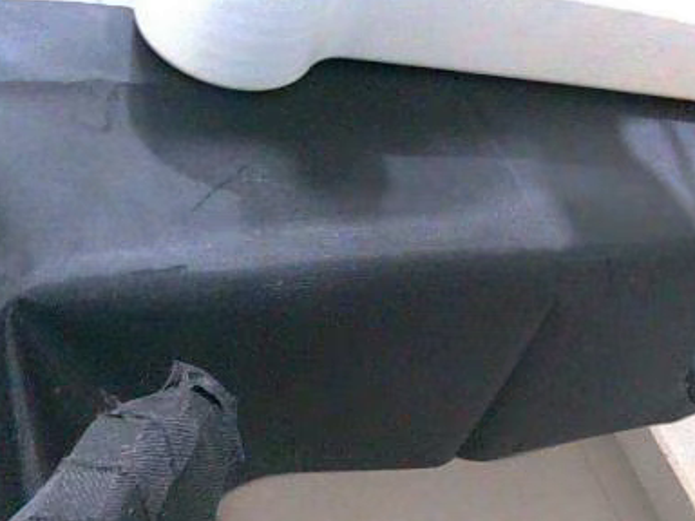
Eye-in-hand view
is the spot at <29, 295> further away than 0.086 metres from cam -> Yes
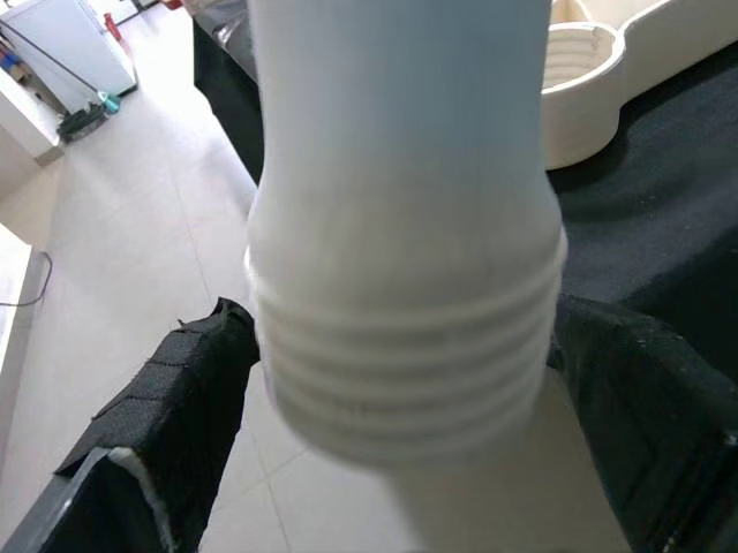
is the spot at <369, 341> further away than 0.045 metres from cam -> Yes
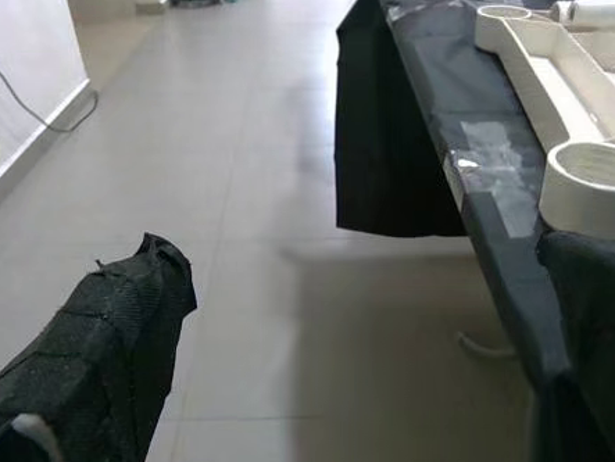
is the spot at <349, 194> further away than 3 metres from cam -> No
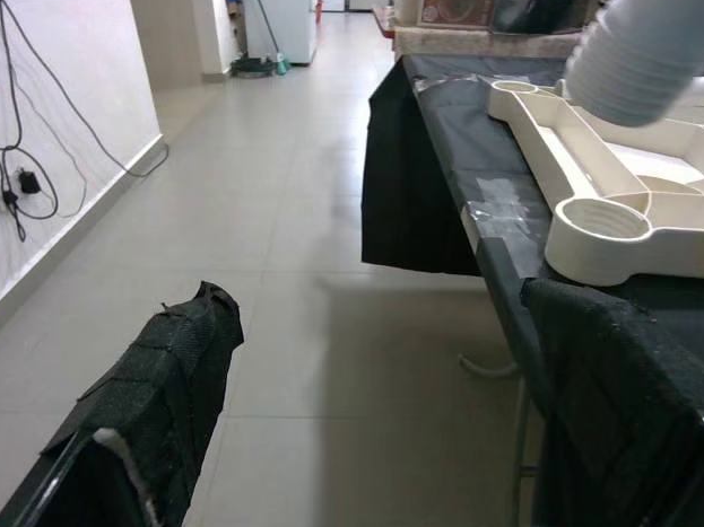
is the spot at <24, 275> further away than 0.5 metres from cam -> Yes
